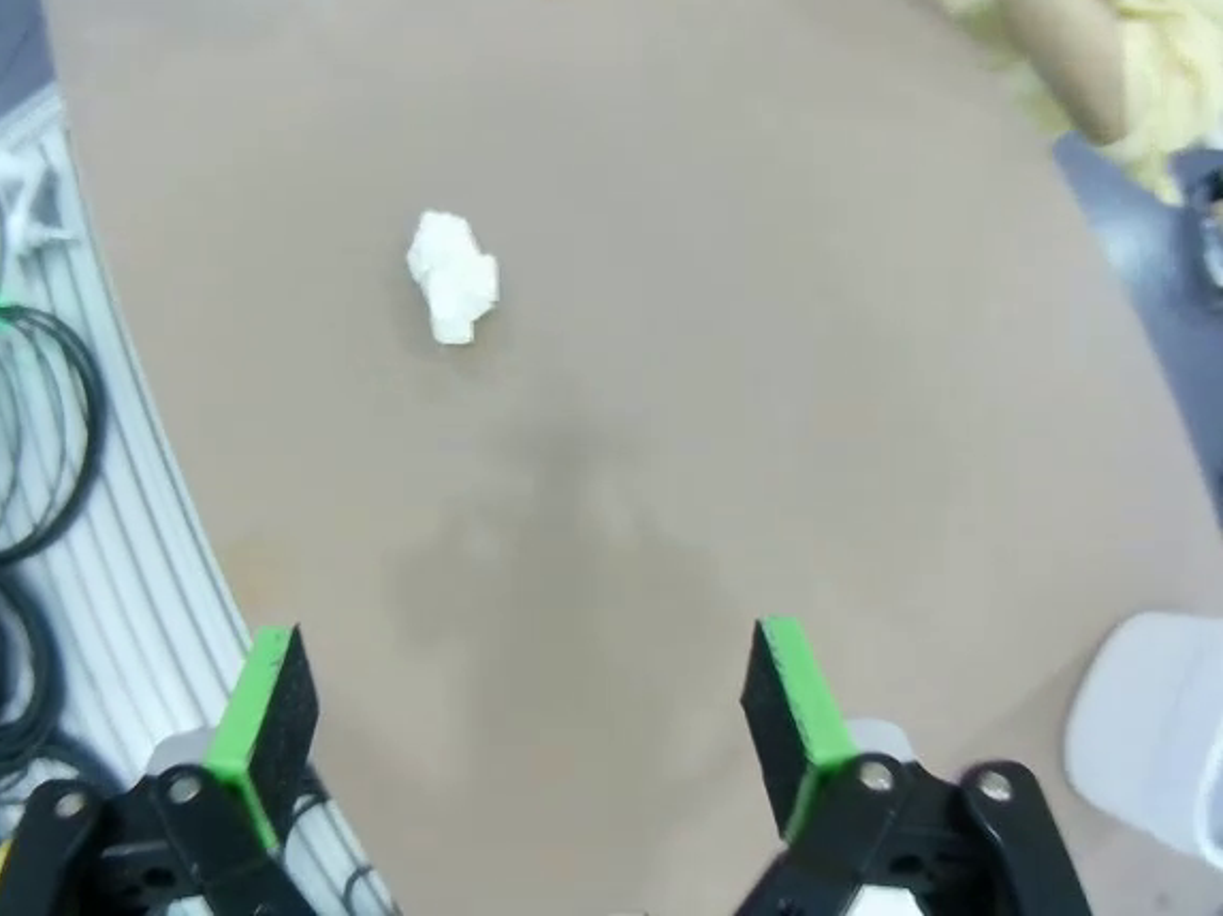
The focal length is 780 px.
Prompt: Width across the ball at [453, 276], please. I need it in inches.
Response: I'd say 1.7 in.

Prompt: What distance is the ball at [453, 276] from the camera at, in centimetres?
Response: Depth: 40.8 cm.

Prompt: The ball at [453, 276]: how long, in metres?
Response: Approximately 0.069 m.

